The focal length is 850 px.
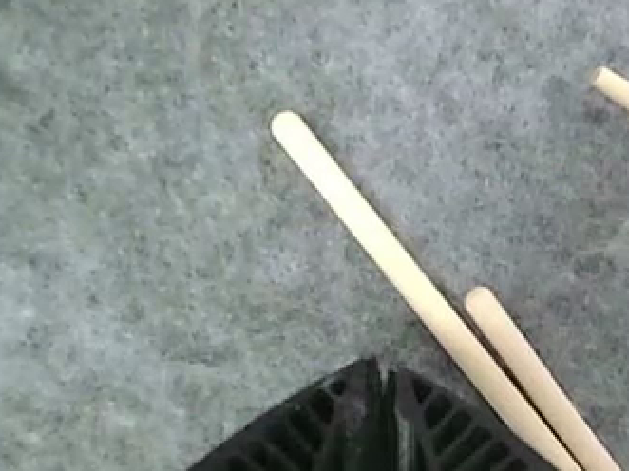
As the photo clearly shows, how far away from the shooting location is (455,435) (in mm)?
118

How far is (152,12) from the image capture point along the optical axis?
154mm

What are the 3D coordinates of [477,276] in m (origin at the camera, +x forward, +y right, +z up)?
(0.158, 0.030, -0.008)

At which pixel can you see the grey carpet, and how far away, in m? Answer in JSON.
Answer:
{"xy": [52, 177], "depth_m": 0.145}

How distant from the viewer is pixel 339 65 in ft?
0.526

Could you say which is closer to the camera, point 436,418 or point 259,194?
point 436,418

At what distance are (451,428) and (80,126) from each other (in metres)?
0.078

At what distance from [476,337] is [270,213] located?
0.044m

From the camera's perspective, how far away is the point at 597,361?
160mm

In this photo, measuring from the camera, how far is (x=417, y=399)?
0.123 metres

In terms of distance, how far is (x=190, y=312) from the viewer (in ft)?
0.480

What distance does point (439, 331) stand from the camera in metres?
0.152

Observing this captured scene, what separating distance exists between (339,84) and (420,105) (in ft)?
0.053

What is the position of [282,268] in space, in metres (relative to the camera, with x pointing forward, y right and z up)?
(0.151, -0.006, -0.006)

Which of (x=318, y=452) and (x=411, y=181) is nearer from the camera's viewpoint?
(x=318, y=452)

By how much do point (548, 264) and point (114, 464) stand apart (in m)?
0.084

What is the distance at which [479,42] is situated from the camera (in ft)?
0.549

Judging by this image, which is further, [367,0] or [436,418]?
[367,0]
